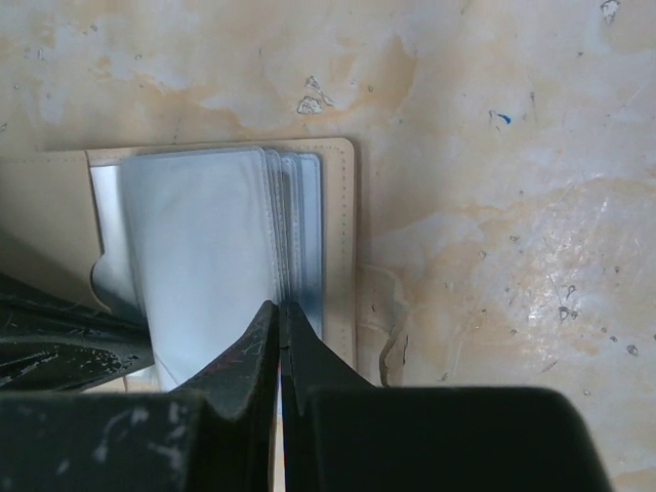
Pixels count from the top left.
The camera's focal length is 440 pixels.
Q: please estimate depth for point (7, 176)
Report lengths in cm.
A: 15.5cm
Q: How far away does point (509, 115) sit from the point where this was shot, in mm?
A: 131mm
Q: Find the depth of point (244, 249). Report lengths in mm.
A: 152mm
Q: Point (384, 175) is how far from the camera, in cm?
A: 14.3cm
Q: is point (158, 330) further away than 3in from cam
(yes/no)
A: Yes
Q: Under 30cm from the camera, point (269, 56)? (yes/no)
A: Yes
